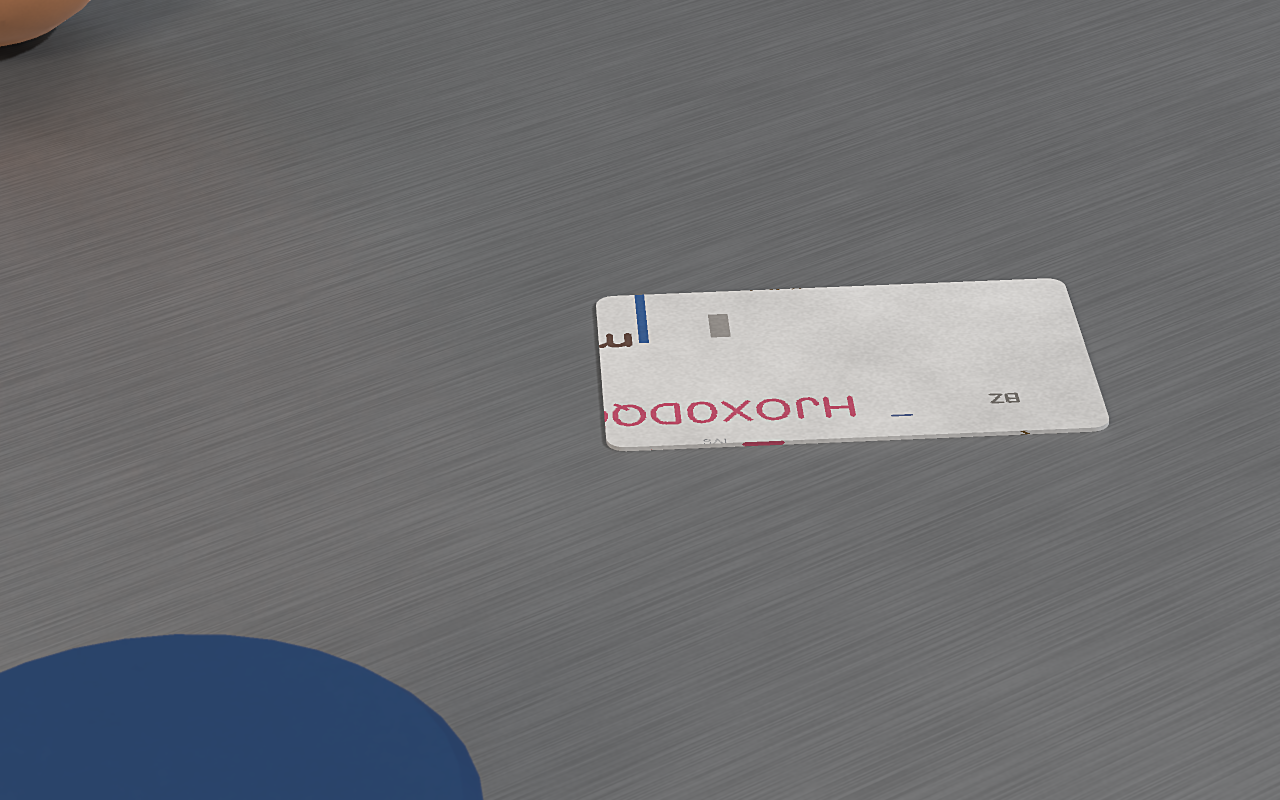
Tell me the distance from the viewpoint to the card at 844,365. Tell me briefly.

59.6cm or so.

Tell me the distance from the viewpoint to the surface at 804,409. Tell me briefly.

58.3cm or so.

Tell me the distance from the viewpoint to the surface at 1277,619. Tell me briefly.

52.6cm or so.

